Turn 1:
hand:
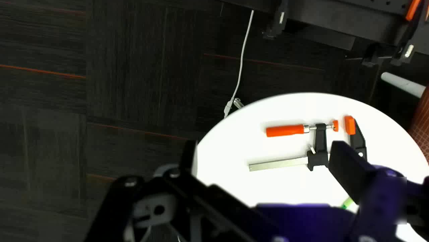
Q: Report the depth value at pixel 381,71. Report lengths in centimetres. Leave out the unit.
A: 120
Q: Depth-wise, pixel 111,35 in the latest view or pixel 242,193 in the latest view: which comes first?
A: pixel 242,193 in the latest view
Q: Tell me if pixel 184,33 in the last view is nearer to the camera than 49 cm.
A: no
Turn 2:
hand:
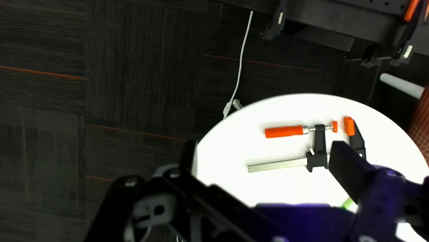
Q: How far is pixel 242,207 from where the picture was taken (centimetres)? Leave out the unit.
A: 9
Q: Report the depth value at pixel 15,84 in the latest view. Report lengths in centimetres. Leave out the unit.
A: 136
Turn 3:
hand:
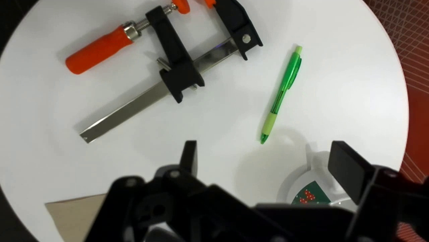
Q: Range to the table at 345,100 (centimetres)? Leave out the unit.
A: 33
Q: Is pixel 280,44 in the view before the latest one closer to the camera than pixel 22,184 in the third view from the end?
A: yes
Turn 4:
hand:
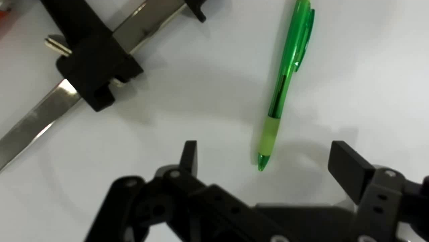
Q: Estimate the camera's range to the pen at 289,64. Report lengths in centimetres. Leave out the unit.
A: 16
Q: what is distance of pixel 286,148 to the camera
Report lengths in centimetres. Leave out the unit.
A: 20
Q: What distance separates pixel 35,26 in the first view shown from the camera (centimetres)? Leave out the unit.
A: 127
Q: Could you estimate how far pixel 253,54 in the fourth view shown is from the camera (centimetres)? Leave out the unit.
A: 17
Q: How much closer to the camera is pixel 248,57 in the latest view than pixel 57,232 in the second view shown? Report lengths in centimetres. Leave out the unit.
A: 143
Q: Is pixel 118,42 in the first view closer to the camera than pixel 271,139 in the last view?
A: no
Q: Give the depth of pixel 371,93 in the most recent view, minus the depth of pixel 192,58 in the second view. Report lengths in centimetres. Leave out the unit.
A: -107
